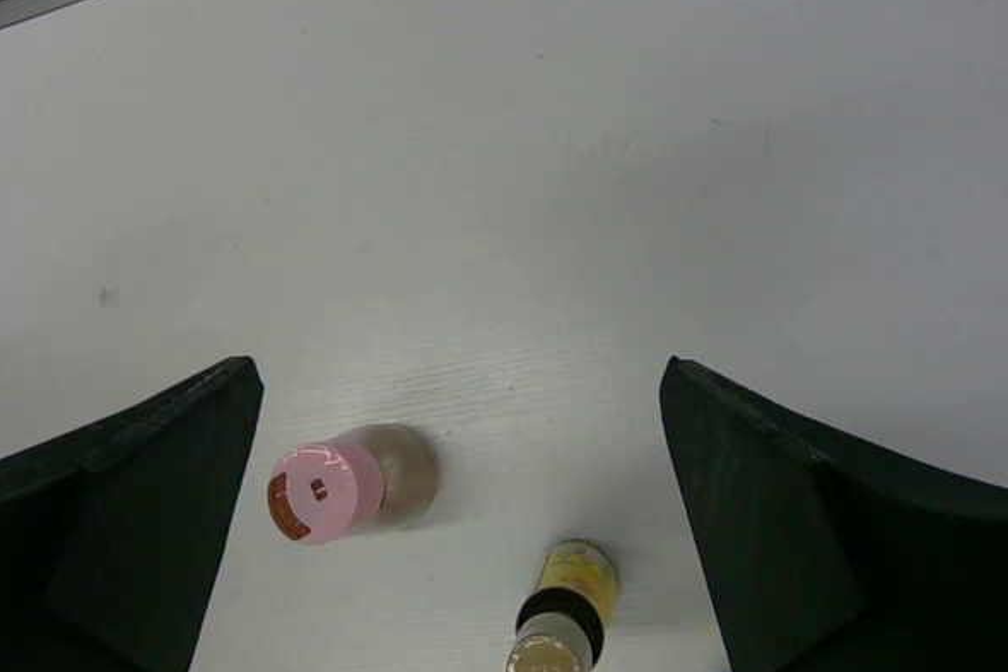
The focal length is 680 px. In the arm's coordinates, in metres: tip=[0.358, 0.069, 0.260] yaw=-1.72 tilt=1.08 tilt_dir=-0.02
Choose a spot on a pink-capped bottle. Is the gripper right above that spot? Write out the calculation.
Pink-capped bottle: pixel (368, 477)
Going straight down, the gripper lands at: (568, 404)
Error right in the picture ≈ -0.088 m
Error up in the picture ≈ -0.036 m
Picture right, in the arm's axes = (cos(yaw), sin(yaw)) = (cos(-1.72), sin(-1.72)) = (-0.149, -0.989)
Picture up, in the arm's axes = (-sin(yaw), cos(yaw)) = (0.989, -0.149)
Move = error right × picture right + error up × picture up = -0.088 × (-0.149, -0.989) + (-0.036) × (0.989, -0.149) = (-0.022, 0.092) m
New position = tip + move = (0.358, 0.069) + (-0.022, 0.092) = (0.336, 0.161) m
Length of the move = √((-0.022)² + 0.092²) = 0.095 m
Lined up (within 0.02 m)? 0.095 ≥ 0.02, so no
